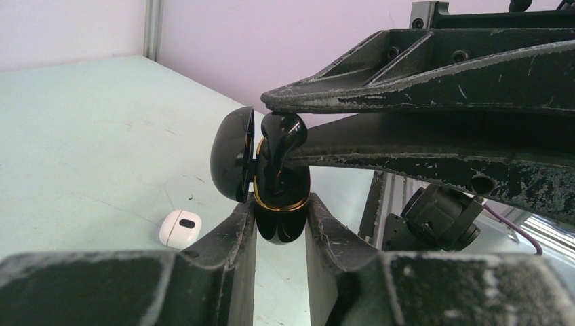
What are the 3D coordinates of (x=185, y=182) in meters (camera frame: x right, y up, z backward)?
(-0.163, -0.029, -0.455)

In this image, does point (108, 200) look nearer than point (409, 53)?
No

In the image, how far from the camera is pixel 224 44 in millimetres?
745

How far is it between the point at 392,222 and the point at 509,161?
449mm

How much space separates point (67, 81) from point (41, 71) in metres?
0.06

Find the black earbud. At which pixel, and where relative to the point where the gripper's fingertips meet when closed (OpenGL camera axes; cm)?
[281, 132], offset (0.0, 2.8, 5.0)

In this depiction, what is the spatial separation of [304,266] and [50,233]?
0.30 meters

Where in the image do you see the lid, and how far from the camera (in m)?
[229, 163], 0.102 m

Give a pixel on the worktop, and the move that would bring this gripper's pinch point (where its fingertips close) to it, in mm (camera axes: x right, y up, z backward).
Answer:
(81, 136), offset (-330, 62, -313)

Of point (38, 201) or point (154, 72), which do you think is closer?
point (38, 201)

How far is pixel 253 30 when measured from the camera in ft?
2.31

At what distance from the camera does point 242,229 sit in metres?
0.10

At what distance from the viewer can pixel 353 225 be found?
1.660 ft

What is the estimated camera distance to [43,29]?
0.57m

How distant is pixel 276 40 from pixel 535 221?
2.616 ft

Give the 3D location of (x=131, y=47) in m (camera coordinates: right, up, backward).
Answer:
(-0.423, 0.312, -0.776)

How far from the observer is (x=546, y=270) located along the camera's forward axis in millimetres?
34

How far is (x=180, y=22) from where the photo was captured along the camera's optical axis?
2.503 ft

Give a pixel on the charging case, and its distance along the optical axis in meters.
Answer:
[285,227], 0.115 meters

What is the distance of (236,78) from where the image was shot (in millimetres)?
773

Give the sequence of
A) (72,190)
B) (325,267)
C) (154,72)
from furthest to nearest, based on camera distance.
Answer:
1. (154,72)
2. (72,190)
3. (325,267)
